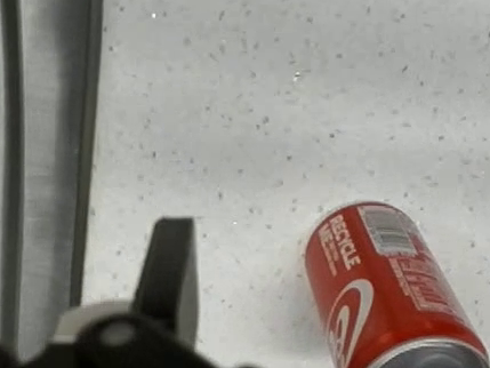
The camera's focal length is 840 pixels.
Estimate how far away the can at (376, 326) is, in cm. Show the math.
Physical size ≈ 5.3 cm
Edges: (329, 341), (458, 301)
Size in pixels = sqrt((458 - 329)^2 + (341 - 301)^2) = 135 px
Depth = focal length * physical size / size in pixels = 840 * 5.3 / 135 = 33.0 cm
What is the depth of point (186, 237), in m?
0.148
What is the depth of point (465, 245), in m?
0.410
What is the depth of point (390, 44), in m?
0.359
